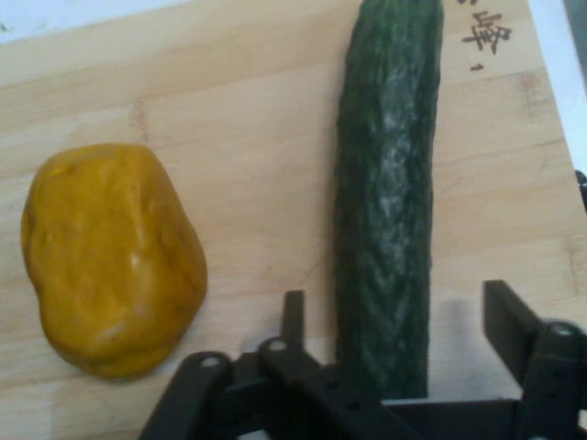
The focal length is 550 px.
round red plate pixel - Not found.
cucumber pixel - (390, 202)
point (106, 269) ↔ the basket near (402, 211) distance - Basket not visible.
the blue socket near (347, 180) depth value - No blue socket in this image.
